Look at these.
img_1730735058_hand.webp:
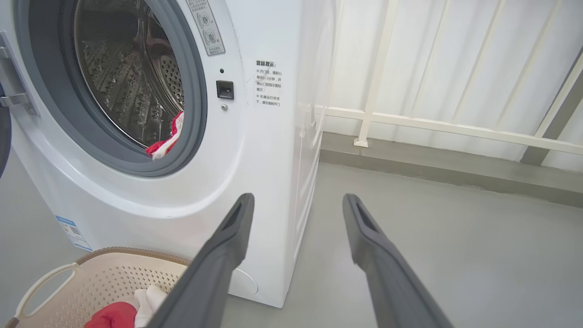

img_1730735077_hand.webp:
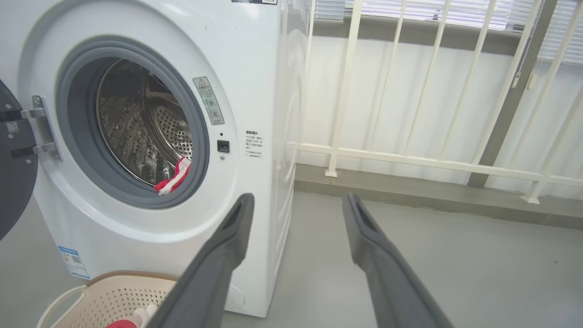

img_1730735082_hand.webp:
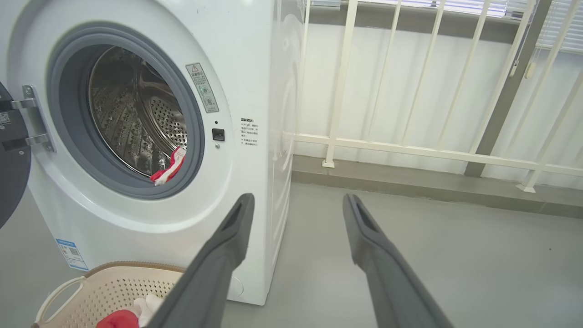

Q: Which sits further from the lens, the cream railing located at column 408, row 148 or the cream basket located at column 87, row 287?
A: The cream railing, I'd say.
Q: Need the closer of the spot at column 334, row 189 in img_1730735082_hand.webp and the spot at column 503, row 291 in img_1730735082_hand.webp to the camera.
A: Pretty sure it's the spot at column 503, row 291 in img_1730735082_hand.webp.
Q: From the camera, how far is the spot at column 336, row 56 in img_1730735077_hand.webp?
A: I'd estimate 120.7 cm.
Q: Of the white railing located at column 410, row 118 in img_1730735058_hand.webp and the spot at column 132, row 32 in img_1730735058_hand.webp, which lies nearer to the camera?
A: The spot at column 132, row 32 in img_1730735058_hand.webp, by the look of it.
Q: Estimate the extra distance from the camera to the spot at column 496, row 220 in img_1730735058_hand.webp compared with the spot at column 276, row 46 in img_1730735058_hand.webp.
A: About 59.5 cm further away.
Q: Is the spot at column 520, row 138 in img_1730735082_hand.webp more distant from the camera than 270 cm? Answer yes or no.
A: no
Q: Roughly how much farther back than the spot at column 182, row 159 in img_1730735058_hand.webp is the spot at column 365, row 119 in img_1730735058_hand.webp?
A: By about 79.5 cm.
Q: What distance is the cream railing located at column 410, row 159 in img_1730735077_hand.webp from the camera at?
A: 124.9 cm.
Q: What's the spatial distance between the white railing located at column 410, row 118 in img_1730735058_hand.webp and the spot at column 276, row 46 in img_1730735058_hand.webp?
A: Close to 106.4 cm.
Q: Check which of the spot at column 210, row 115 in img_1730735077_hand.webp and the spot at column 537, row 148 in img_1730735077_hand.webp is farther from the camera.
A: The spot at column 537, row 148 in img_1730735077_hand.webp, I'd say.
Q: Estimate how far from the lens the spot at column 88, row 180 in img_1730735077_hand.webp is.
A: Estimated at 49.4 cm.
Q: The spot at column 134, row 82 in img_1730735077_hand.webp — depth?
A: 70.4 cm.
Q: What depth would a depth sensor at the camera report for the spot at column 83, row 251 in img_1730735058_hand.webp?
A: It's roughly 60.4 cm from the lens.
